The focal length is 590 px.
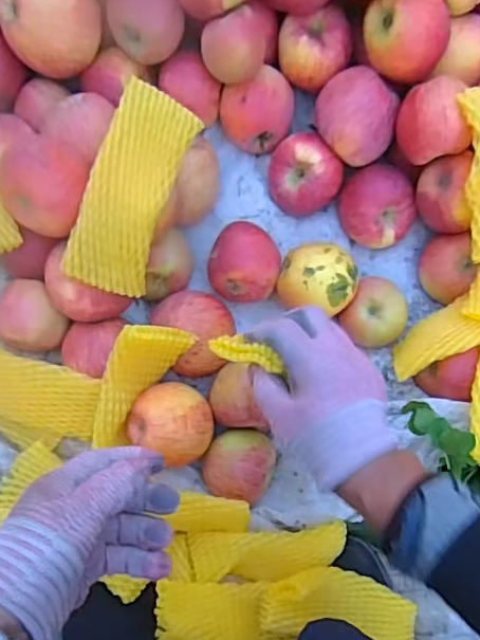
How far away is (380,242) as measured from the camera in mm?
580

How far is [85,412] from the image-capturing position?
1.737 ft

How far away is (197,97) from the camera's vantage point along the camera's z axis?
56.1 centimetres

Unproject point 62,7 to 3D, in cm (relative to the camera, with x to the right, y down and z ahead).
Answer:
(-13.8, -24.4, 52.2)

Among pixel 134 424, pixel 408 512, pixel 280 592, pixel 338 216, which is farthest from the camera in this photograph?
pixel 338 216

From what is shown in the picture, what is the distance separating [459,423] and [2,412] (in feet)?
1.339

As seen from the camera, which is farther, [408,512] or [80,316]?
[80,316]

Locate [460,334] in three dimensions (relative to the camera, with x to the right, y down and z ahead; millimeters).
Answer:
(198, 14, 520)

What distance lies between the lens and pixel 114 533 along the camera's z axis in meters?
0.391

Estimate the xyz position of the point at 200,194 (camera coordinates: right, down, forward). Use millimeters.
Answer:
(-34, -110, 558)

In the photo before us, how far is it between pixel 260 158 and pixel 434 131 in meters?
0.178

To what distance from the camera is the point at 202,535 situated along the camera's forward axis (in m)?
0.524

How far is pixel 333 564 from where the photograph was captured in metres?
0.523

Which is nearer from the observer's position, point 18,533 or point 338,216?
point 18,533

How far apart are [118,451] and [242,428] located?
161 mm

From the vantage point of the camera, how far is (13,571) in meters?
0.301

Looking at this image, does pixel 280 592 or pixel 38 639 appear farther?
pixel 280 592

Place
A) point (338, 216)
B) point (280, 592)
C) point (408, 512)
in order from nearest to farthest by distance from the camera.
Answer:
point (408, 512), point (280, 592), point (338, 216)

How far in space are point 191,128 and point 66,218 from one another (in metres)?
0.124

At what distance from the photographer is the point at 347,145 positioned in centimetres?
54.3

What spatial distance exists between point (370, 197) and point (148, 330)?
24.0 centimetres

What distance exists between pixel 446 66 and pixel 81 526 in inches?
18.66

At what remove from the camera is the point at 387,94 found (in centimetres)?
52.8
